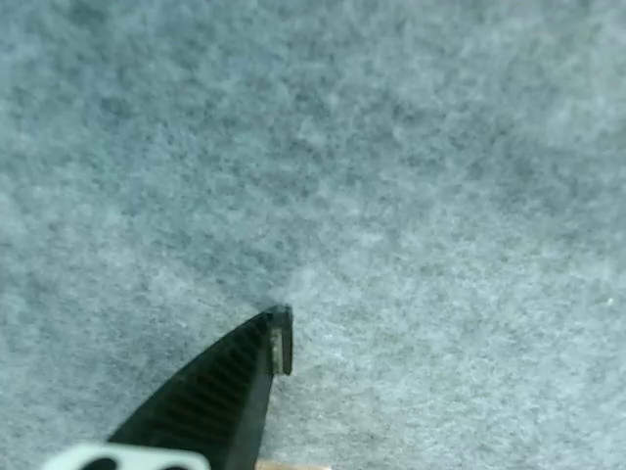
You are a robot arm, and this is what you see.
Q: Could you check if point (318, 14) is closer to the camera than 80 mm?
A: no
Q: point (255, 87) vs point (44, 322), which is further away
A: point (44, 322)
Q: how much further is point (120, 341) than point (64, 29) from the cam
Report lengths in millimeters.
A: 37
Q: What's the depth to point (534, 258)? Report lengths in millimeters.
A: 119
